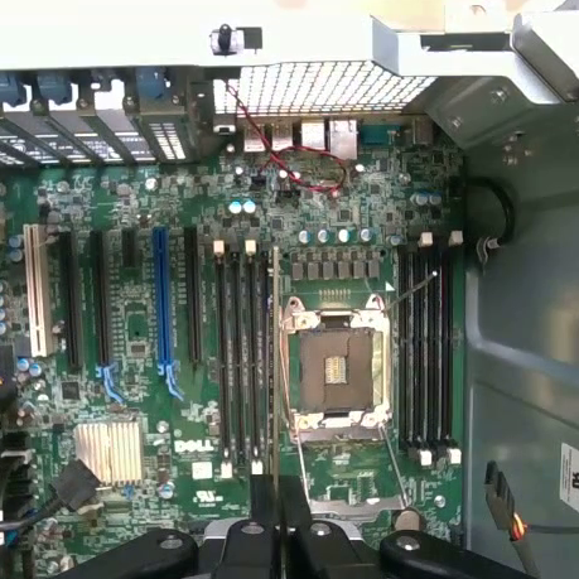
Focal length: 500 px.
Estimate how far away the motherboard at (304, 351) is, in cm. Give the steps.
Physical span ≈ 30.9 cm
Edge pixels: (14, 370), (462, 341)
Span in the image = √((462 - 14)² + (370 - 341)²) = 449 px
Distance = focal length × physical span / span in the image = 500 × 30.9 / 449 = 34.4 cm
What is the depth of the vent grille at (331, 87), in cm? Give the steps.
Physical span ≈ 10.0 cm
Edge pixels: (238, 90), (429, 84)
Span in the image = √((429 - 238)² + (90 - 84)²) = 191 px
Distance = focal length × physical span / span in the image = 500 × 10.0 / 191 = 26.2 cm
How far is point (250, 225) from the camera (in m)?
0.338
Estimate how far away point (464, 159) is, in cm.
34.0
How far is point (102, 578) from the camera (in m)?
0.087
